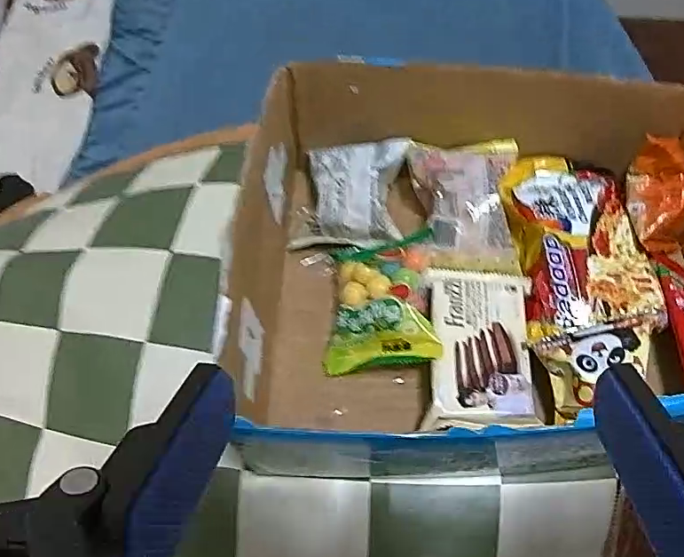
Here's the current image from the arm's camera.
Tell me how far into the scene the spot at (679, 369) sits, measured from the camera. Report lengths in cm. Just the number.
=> 32.3
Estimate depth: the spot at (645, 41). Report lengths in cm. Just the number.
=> 153.8
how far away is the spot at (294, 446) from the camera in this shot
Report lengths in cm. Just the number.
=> 23.1
